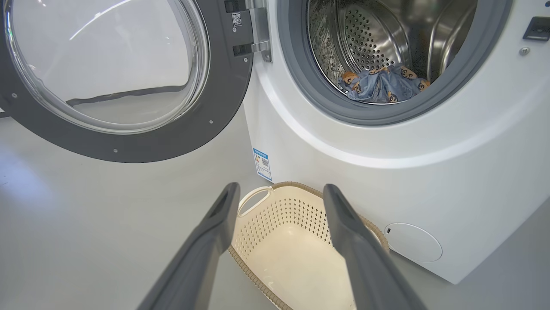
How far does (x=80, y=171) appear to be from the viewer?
836 mm

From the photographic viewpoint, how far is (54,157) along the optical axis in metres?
0.944

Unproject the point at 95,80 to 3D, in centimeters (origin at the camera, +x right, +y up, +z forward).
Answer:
(-28.2, 11.6, 32.1)

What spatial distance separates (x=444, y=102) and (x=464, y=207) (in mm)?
160

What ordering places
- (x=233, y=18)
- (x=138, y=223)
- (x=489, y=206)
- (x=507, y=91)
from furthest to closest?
(x=138, y=223)
(x=233, y=18)
(x=489, y=206)
(x=507, y=91)

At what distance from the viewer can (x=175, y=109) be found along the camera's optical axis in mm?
408

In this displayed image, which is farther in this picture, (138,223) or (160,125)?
(138,223)

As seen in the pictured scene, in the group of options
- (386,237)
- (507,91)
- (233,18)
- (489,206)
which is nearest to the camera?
(507,91)

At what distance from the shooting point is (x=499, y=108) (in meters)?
0.237

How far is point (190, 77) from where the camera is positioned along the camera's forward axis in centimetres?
38.7

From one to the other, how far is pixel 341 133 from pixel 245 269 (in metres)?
0.304

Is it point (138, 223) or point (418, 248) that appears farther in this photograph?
point (138, 223)

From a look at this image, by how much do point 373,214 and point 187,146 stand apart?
426mm

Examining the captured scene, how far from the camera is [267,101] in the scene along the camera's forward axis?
0.489 metres

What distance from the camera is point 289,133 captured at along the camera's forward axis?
0.493 metres

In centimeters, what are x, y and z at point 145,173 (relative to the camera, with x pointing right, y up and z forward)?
(-48.9, -7.3, 79.3)

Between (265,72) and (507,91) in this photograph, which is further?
(265,72)

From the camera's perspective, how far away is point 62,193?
0.740m

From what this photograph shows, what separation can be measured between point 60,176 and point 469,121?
125.9cm

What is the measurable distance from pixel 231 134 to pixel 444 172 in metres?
0.817

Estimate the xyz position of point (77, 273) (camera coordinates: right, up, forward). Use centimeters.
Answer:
(-48.5, -29.1, 49.3)

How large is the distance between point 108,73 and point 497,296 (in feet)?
2.644

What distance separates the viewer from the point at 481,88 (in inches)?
9.51
